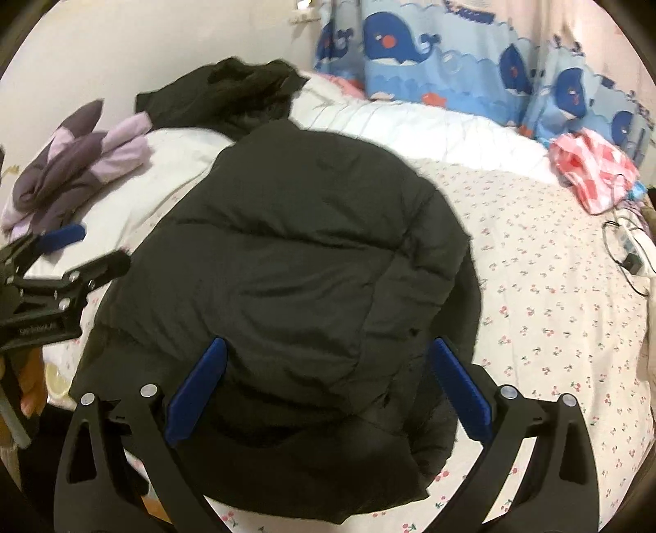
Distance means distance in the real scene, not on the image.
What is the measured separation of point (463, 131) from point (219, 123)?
0.730 m

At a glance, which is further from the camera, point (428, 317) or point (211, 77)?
point (211, 77)

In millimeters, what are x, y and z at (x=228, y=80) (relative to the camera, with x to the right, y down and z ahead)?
(-311, -603, 605)

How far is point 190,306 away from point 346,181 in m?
0.129

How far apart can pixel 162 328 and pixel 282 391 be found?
73mm

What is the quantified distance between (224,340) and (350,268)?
79 mm

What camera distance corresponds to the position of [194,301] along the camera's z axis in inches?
4.83

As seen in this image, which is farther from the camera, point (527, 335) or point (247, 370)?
point (527, 335)

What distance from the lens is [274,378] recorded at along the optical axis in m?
0.111

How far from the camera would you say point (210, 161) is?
55.5 cm

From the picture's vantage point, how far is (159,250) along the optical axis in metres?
0.149

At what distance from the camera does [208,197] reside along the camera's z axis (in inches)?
7.52

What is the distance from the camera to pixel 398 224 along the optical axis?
0.171 metres

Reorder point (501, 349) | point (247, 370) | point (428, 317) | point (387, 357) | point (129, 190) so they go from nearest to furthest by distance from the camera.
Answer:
point (247, 370)
point (387, 357)
point (428, 317)
point (501, 349)
point (129, 190)

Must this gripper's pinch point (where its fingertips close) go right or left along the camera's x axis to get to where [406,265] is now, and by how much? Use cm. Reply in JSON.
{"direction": "right", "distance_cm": 5.2}

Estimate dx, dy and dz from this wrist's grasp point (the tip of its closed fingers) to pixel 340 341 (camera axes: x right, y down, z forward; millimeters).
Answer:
(6, 1, -6)

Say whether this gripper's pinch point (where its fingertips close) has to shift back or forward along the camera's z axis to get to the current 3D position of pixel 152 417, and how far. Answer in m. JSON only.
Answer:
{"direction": "back", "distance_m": 0.080}

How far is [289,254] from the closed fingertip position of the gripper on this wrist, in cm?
5.1

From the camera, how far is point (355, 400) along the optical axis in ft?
0.390

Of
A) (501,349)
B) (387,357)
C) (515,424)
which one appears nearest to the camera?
(515,424)

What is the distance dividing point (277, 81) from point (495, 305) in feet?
2.543

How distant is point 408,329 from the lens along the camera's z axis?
5.79 inches

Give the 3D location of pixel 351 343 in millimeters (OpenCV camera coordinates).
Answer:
(14, 39, 125)

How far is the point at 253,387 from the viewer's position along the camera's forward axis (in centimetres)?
11.0

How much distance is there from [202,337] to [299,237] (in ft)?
0.288

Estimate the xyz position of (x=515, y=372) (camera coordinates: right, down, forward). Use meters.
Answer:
(0.220, 0.122, 0.210)
